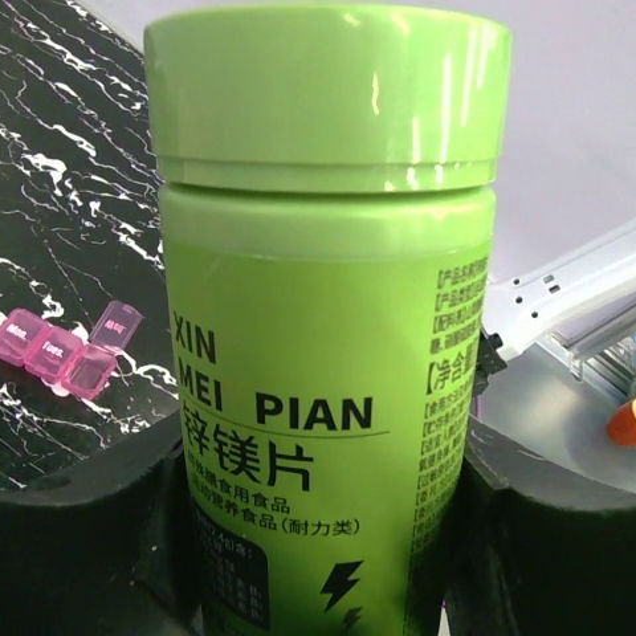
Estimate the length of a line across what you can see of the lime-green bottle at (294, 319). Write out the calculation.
Real span ≈ 4.7 cm
Endpoints: (171, 319), (478, 319)
Span in pixels = 478 - 171 = 307 px
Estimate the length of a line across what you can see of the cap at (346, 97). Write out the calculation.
Real span ≈ 4.8 cm
Endpoints: (149, 97), (505, 97)
Span in pixels = 505 - 149 = 356 px
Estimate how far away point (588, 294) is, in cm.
42.5
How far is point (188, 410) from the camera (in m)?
0.083
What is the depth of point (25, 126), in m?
0.526
